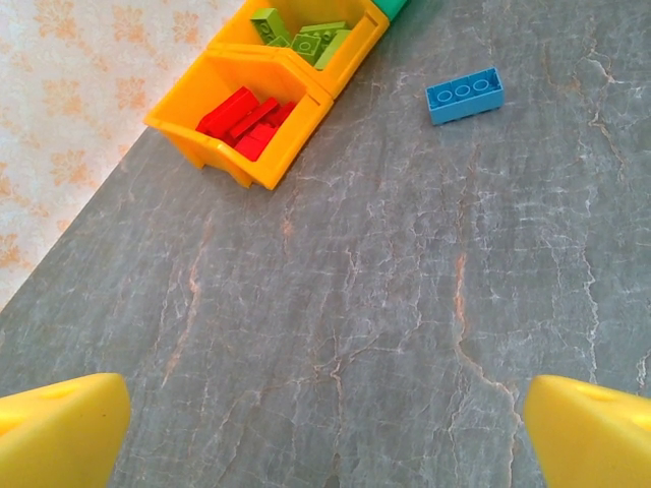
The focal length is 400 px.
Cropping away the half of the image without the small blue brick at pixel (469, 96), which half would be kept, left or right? right
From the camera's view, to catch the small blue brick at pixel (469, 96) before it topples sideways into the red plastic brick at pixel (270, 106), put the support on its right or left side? left
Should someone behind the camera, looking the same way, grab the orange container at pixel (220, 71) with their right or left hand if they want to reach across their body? right
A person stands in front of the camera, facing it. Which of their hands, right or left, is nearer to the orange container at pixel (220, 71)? right
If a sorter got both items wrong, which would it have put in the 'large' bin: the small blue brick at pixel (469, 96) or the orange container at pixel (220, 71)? the small blue brick
